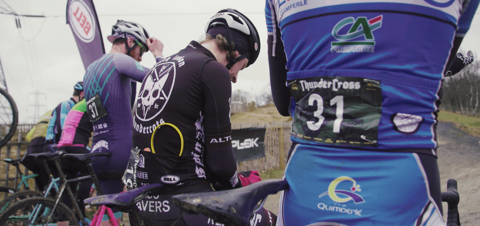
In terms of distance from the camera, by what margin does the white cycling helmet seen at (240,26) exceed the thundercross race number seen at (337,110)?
23.0 inches

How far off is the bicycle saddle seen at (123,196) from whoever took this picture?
38.2 inches

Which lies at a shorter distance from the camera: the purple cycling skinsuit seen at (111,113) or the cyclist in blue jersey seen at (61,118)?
the purple cycling skinsuit

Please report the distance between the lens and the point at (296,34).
31.3 inches

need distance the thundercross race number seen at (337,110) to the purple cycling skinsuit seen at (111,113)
51.9 inches

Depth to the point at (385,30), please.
28.1 inches

